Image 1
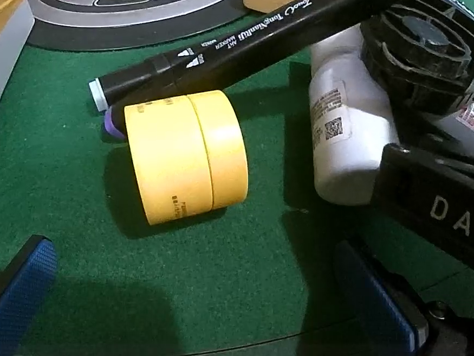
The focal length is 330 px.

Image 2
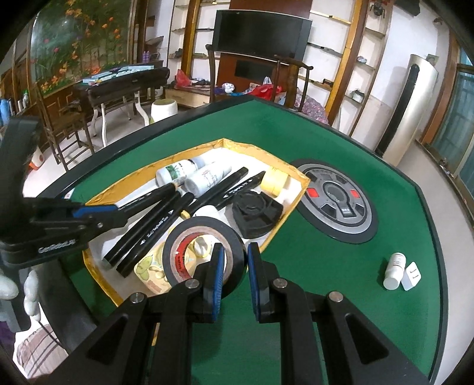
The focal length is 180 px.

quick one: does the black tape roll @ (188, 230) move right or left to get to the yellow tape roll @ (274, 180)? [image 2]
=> right
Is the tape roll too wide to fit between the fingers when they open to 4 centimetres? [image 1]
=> no
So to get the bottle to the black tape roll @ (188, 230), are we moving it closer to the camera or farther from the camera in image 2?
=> closer
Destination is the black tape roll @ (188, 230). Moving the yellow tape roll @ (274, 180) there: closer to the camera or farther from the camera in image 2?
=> closer
